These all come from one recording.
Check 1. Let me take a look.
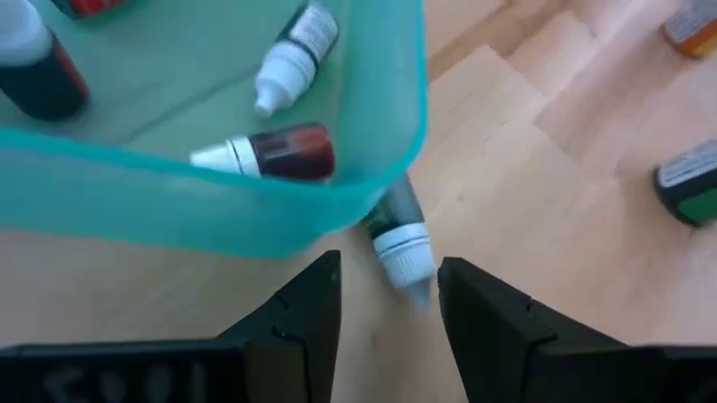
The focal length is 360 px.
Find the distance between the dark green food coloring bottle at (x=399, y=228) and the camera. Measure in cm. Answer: about 11.2 centimetres
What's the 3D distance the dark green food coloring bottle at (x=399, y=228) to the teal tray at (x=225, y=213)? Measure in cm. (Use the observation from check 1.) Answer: about 5.4 centimetres
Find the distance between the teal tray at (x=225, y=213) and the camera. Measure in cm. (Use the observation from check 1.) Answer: about 7.8 centimetres
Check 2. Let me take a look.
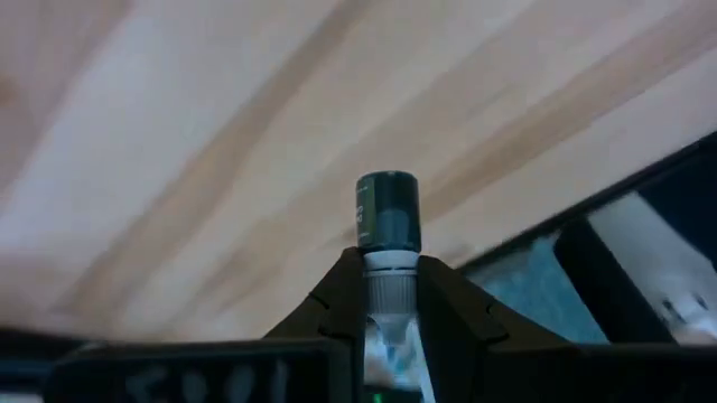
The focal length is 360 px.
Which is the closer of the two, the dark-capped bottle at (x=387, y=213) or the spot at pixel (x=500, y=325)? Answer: the spot at pixel (x=500, y=325)
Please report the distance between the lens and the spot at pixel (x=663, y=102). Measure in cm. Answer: about 17.2 centimetres
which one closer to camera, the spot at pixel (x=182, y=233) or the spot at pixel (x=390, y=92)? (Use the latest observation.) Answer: the spot at pixel (x=390, y=92)
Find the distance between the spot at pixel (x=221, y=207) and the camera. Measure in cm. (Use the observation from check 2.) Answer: about 17.8 centimetres
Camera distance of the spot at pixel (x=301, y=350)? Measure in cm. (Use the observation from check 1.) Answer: about 5.7 centimetres
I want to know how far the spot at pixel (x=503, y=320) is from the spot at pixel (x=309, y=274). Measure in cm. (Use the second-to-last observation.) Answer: about 4.3 centimetres
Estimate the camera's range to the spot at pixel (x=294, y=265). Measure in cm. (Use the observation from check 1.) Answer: about 11.3 centimetres
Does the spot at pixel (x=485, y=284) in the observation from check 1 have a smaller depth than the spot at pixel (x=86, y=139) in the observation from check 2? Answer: yes
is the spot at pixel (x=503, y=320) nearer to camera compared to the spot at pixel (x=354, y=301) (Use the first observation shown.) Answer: yes
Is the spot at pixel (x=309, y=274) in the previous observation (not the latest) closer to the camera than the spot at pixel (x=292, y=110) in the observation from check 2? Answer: yes
